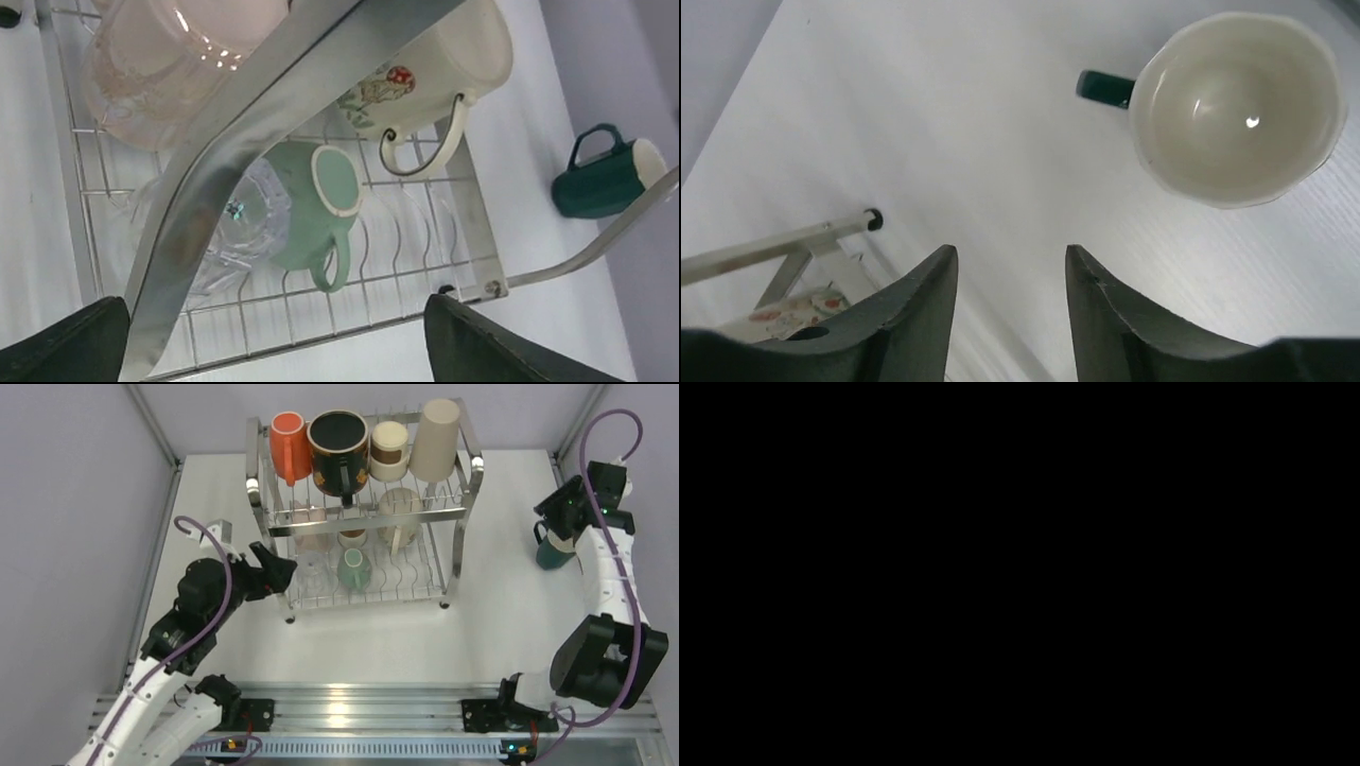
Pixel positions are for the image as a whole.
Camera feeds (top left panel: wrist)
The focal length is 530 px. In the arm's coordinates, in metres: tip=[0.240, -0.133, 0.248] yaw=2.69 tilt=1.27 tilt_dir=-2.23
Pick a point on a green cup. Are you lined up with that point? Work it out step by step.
Green cup: pixel (318, 207)
Where the gripper would land if lowered vertically: (178, 341)
Error right in the picture ≈ 0.111 m
Error up in the picture ≈ 0.102 m
Picture right, in the arm's axes = (cos(yaw), sin(yaw)) = (cos(2.69), sin(2.69)) = (-0.900, 0.436)
Picture up, in the arm's axes = (-sin(yaw), cos(yaw)) = (-0.436, -0.900)
Move = error right × picture right + error up × picture up = 0.111 × (-0.900, 0.436) + 0.102 × (-0.436, -0.900) = (-0.144, -0.043) m
Goal = tip + move = (0.240, -0.133) + (-0.144, -0.043) = (0.096, -0.176) m
Distance to move = √((-0.144)² + (-0.043)²) = 0.150 m
Lined up (within 0.02 m)? 0.150 ≥ 0.02, so no
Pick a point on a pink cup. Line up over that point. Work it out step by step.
Pink cup: pixel (183, 24)
Where the gripper would land if lowered vertically: (178, 341)
Error right in the picture ≈ -0.009 m
Error up in the picture ≈ 0.145 m
Picture right, in the arm's axes = (cos(yaw), sin(yaw)) = (cos(2.69), sin(2.69)) = (-0.900, 0.436)
Picture up, in the arm's axes = (-sin(yaw), cos(yaw)) = (-0.436, -0.900)
Move = error right × picture right + error up × picture up = -0.009 × (-0.900, 0.436) + 0.145 × (-0.436, -0.900) = (-0.055, -0.134) m
Goal = tip + move = (0.240, -0.133) + (-0.055, -0.134) = (0.185, -0.267) m
Distance to move = √((-0.055)² + (-0.134)²) = 0.145 m
Lined up before the move (within 0.02 m)? 0.145 ≥ 0.02, so no
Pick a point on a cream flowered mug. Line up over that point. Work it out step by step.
Cream flowered mug: pixel (426, 64)
Where the gripper would land if lowered vertically: (178, 341)
Error right in the picture ≈ 0.183 m
Error up in the picture ≈ 0.214 m
Picture right, in the arm's axes = (cos(yaw), sin(yaw)) = (cos(2.69), sin(2.69)) = (-0.900, 0.436)
Picture up, in the arm's axes = (-sin(yaw), cos(yaw)) = (-0.436, -0.900)
Move = error right × picture right + error up × picture up = 0.183 × (-0.900, 0.436) + 0.214 × (-0.436, -0.900) = (-0.258, -0.113) m
Goal = tip + move = (0.240, -0.133) + (-0.258, -0.113) = (-0.018, -0.246) m
Distance to move = √((-0.258)² + (-0.113)²) = 0.282 m
Lined up before the move (within 0.02 m)? 0.282 ≥ 0.02, so no
